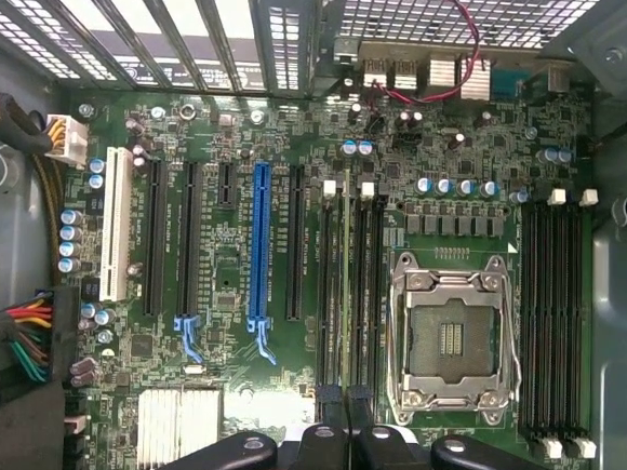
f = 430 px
real distance the white latches near (331, 188) to the point at (62, 407)	18.2 centimeters
camera-to-white latches near (331, 188) distance	23.9 centimeters
the CPU socket near (453, 338) depth (from camera)	25.3 centimeters
the motherboard near (130, 349) distance from viewpoint	24.8 centimeters
